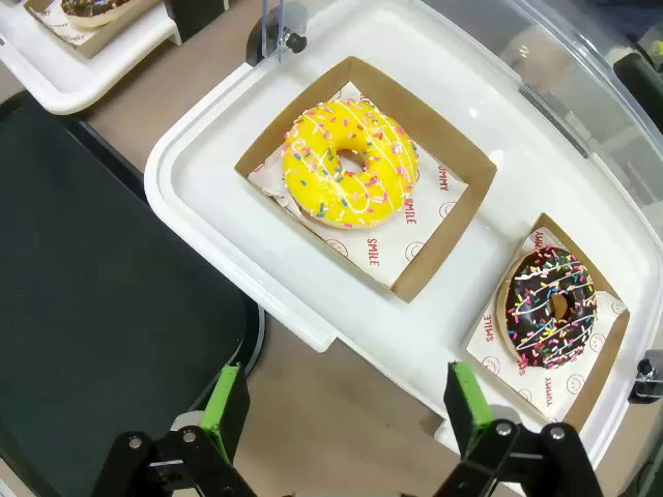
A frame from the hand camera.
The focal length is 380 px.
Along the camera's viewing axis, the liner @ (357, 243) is 0.229 m out.
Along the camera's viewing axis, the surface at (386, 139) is 0.218 m out.
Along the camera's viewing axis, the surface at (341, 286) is 0.223 m out.
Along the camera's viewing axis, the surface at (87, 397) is 0.223 m out.
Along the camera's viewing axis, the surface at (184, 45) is 0.267 m out.
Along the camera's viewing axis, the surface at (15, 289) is 0.240 m out.
